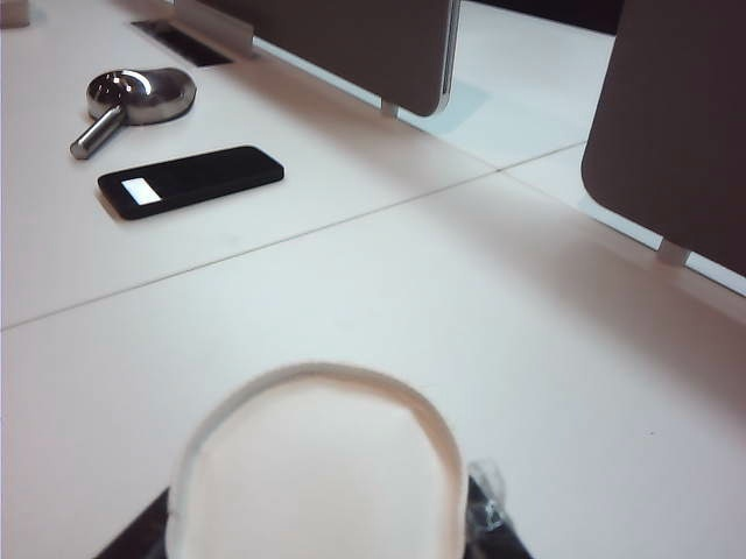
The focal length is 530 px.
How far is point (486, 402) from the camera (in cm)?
32.4
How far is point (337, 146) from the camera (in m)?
0.625
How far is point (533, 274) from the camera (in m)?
0.434
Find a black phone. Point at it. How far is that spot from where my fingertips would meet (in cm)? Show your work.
Where the fingertips would meet: pixel (330, 484), depth: about 9.6 cm
Black phone: pixel (143, 191), depth: about 49.1 cm
Forward = object depth - fingertip depth = 49.1 - 9.6 = 39.5 cm
Right of the fingertips: about -20.9 cm
Down from the fingertips: about -11.7 cm
Distance = sqrt(forward^2 + right^2 + down^2) = sqrt(39.5^2 + (-20.9)^2 + (-11.7)^2) = 46.2 cm
